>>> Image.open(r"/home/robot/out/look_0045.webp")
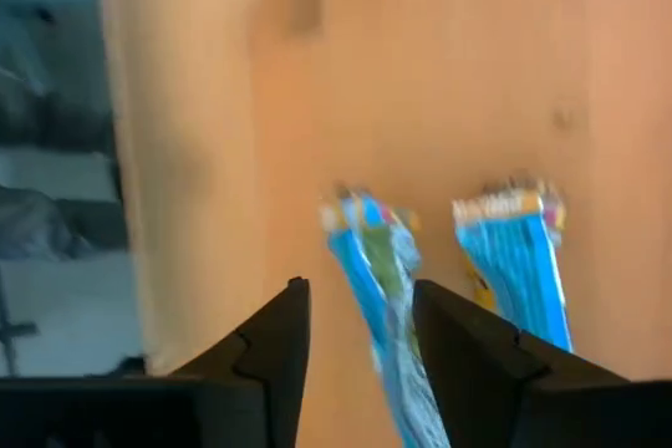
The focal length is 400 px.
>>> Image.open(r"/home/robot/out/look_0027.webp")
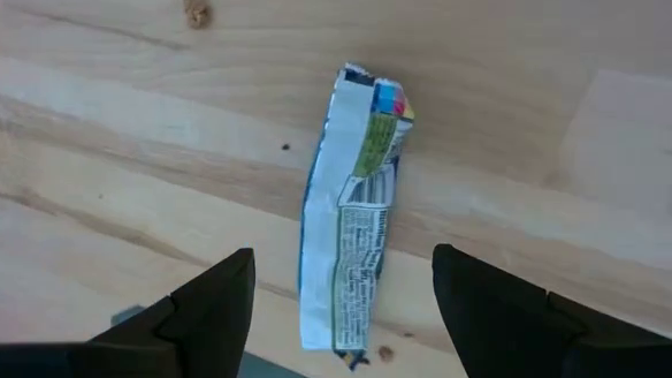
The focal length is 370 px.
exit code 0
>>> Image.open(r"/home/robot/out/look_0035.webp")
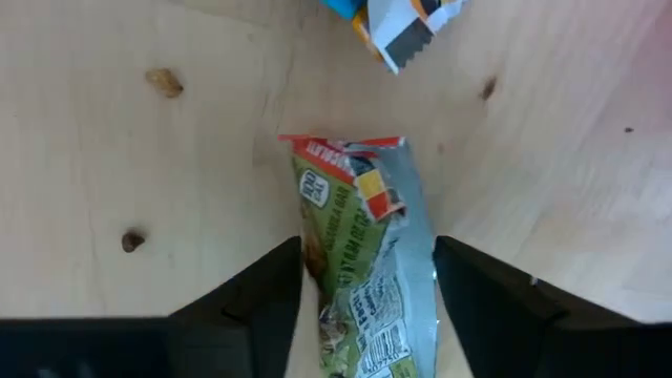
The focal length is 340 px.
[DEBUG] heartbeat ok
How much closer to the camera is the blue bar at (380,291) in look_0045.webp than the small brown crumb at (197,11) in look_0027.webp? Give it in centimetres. 3.7 cm
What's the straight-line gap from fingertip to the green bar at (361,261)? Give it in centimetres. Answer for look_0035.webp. 2.1 cm
